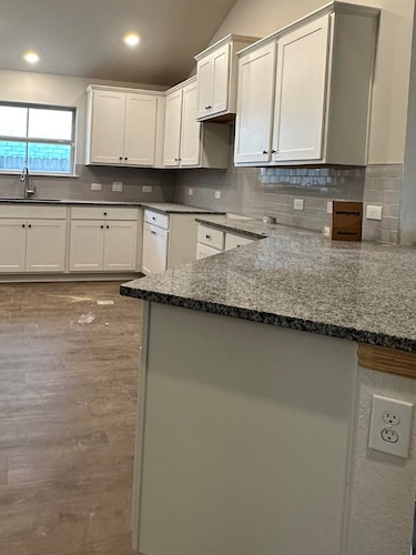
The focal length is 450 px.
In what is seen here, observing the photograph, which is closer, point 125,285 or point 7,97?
point 125,285

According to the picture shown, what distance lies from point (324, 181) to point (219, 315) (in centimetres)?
232

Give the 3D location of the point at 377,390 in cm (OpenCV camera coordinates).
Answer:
(38, 24, 115)

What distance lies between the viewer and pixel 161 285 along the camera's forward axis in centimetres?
132

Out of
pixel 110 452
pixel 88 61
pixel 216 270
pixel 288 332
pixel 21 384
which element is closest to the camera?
pixel 288 332

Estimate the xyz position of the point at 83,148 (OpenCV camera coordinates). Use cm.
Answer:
(-158, -164, 543)

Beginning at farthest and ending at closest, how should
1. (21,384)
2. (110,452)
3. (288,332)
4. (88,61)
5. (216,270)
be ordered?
1. (88,61)
2. (21,384)
3. (110,452)
4. (216,270)
5. (288,332)

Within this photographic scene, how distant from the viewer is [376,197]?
9.20ft

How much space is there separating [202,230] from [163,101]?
227cm

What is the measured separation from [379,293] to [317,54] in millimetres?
1867

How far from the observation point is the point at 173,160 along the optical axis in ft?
16.8

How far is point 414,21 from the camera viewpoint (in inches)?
95.7

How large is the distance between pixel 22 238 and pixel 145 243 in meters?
1.39

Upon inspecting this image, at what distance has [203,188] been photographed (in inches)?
205

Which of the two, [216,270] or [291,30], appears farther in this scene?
[291,30]

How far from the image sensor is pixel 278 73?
3099 mm

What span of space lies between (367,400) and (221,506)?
511 mm

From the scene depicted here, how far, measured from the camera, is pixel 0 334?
3.38m

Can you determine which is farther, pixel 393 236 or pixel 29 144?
pixel 29 144

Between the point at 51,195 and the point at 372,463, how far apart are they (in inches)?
204

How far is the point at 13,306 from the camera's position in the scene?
409cm

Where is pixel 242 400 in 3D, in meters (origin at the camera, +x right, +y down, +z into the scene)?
(0.08, 0.31, 1.28)

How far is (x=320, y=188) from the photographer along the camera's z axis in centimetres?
333
